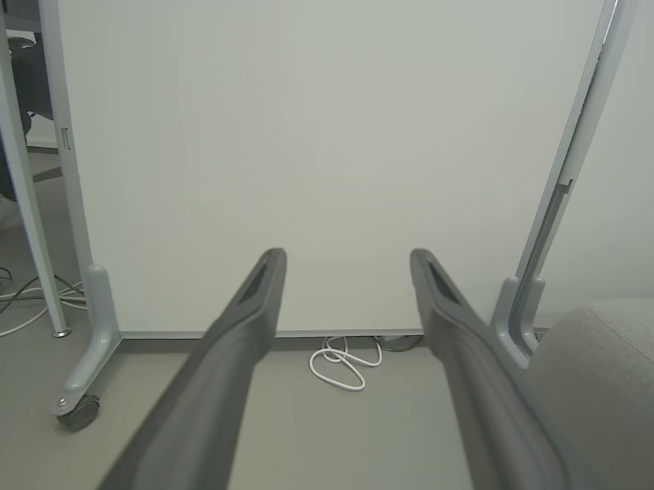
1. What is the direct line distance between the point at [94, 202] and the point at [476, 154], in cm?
Estimated: 76.4 cm.
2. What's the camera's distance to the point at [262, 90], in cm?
It's 59.4 cm away.
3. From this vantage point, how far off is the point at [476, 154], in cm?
67.0 cm, roughly.
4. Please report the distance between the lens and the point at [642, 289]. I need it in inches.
Looks like 34.3 in.
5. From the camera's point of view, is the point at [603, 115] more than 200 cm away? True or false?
false
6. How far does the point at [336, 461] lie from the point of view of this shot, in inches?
I'd estimate 24.2 in.
